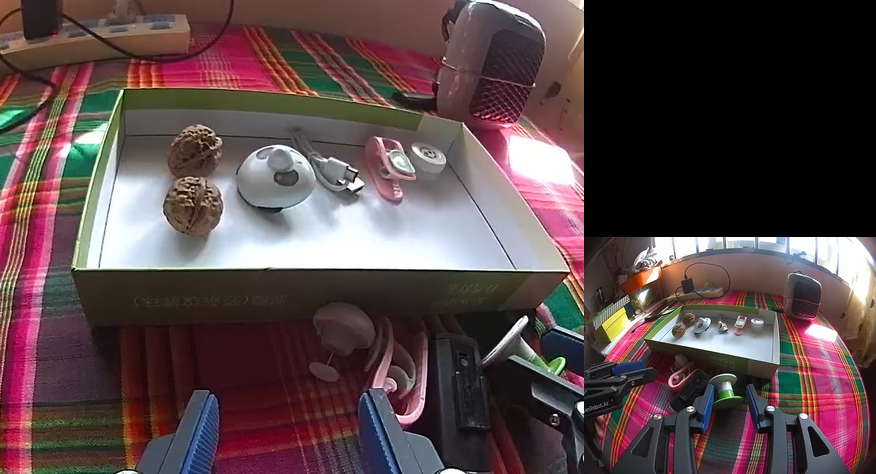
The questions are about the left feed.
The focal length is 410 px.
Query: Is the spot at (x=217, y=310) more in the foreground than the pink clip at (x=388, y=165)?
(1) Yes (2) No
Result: (1) Yes
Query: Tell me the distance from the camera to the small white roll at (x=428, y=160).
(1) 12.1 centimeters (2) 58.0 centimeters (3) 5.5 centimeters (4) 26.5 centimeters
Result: (4) 26.5 centimeters
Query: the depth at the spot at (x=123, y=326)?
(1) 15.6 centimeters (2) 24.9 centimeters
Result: (1) 15.6 centimeters
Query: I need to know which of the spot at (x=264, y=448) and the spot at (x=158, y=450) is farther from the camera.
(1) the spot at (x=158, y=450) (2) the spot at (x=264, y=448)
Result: (2) the spot at (x=264, y=448)
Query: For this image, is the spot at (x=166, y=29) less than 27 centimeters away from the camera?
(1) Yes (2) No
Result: (2) No
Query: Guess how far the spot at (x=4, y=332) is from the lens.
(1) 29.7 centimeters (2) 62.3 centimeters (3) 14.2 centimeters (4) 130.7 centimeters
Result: (3) 14.2 centimeters
